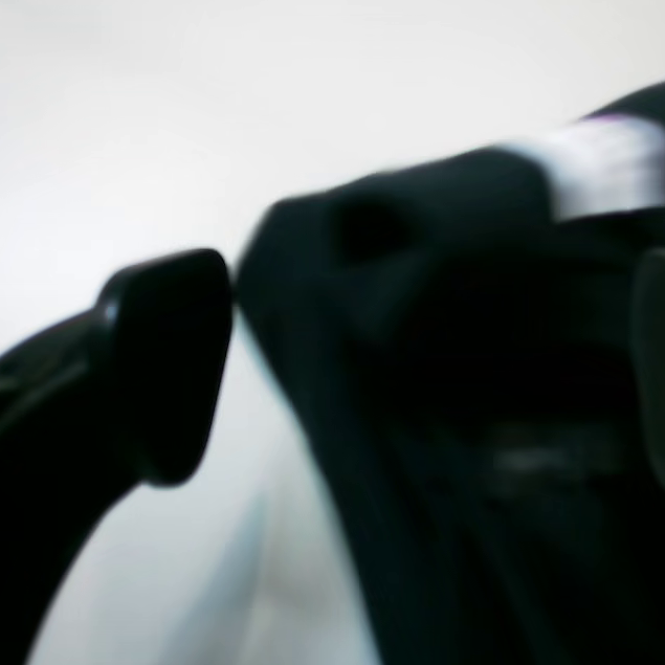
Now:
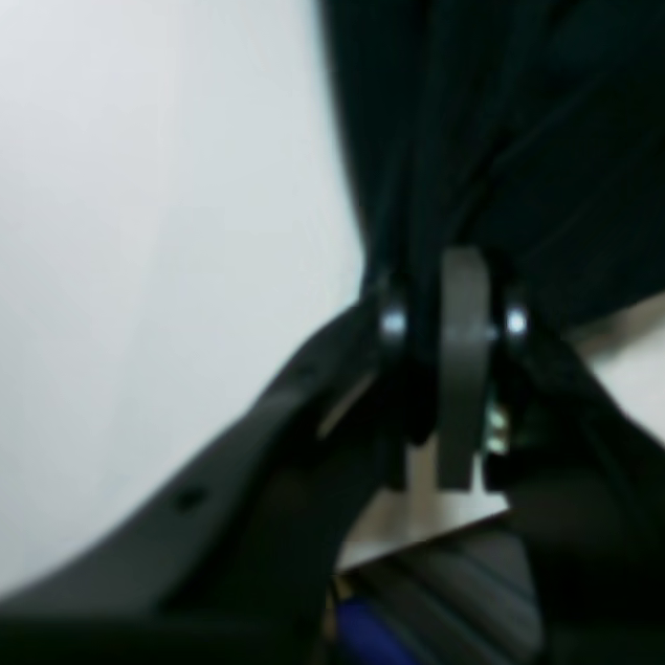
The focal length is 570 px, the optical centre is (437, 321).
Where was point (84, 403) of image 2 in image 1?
out of view
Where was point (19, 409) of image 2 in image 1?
out of view
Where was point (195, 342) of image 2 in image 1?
out of view
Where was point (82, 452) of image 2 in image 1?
out of view
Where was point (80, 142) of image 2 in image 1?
out of view
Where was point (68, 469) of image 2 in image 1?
out of view
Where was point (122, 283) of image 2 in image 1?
out of view
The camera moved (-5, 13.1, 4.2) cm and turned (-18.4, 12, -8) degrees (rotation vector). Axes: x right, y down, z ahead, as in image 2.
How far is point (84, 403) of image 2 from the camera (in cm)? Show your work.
In image 1: out of view, so can't triangulate
Depth by eye ≈ 11.7 cm
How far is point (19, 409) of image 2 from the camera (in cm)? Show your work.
In image 1: out of view, so can't triangulate
Depth by eye ≈ 11.1 cm
